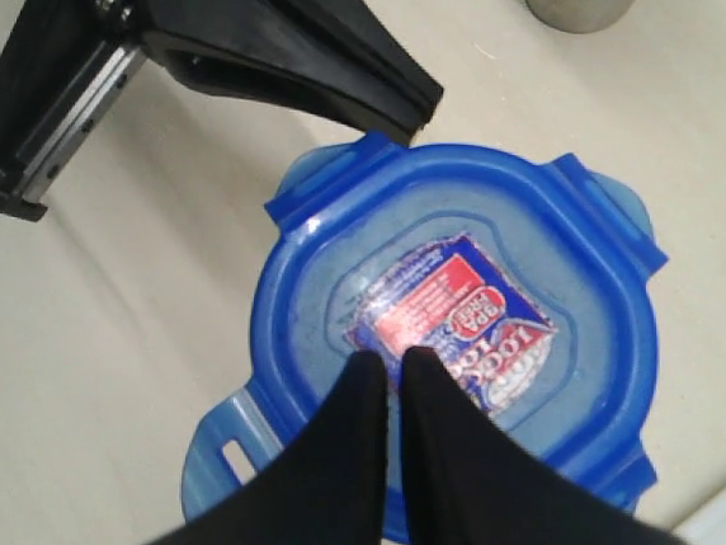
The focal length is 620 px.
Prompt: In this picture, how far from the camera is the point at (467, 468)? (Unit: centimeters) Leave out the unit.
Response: 7.4

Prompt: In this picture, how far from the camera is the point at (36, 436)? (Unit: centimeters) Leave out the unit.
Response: 30.5

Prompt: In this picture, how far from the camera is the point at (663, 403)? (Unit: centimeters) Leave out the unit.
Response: 29.8

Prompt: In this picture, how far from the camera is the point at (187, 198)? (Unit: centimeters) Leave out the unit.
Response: 32.7

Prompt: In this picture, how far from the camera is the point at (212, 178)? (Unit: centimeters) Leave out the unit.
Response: 32.9

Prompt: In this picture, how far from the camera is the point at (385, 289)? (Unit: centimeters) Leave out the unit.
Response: 13.5

